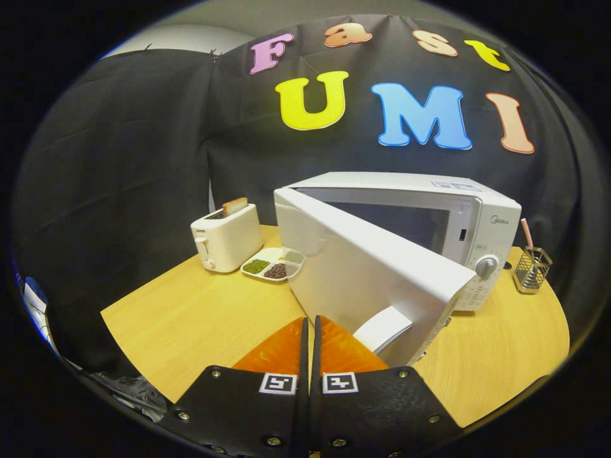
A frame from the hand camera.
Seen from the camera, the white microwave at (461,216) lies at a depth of 24.0 centimetres.
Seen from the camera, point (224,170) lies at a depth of 96.0 centimetres.
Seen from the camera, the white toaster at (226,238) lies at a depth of 53.0 centimetres.
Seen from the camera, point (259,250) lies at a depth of 65.8 centimetres.
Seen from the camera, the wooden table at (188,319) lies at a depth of 36.6 centimetres.
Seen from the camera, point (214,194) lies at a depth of 104.2 centimetres.
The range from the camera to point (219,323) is 35.5 centimetres.
